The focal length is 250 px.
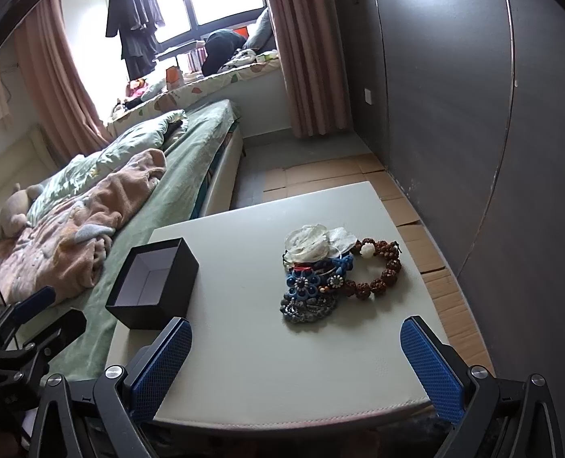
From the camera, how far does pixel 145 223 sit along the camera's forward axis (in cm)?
50.3

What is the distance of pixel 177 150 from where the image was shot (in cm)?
86.7

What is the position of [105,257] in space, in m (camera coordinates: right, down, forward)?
(-0.373, 0.051, 0.426)

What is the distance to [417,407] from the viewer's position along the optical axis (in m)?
0.15

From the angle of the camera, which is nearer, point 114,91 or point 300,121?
point 300,121

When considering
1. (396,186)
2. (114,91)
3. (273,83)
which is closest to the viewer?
(396,186)

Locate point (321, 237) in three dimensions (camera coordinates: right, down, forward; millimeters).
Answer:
(46, 10, 295)

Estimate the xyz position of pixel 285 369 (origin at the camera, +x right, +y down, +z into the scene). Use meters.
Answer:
(0.002, 0.138, 0.218)

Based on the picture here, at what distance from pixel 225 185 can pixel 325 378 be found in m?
0.99

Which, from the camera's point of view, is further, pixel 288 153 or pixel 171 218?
pixel 288 153

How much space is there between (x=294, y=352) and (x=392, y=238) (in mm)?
194

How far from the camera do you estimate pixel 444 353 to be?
66mm

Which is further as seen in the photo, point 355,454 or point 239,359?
point 355,454

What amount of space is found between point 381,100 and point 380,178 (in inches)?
16.04

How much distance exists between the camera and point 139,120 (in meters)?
1.58

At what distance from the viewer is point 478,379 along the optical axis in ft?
0.16

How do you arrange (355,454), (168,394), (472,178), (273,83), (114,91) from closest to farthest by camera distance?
1. (168,394)
2. (355,454)
3. (472,178)
4. (273,83)
5. (114,91)

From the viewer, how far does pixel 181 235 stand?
0.43 metres

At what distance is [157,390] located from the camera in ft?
0.22

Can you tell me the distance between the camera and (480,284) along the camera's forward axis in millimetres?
527

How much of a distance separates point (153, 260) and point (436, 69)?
863mm

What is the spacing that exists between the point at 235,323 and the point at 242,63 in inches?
72.15

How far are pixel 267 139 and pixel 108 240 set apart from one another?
153.5cm
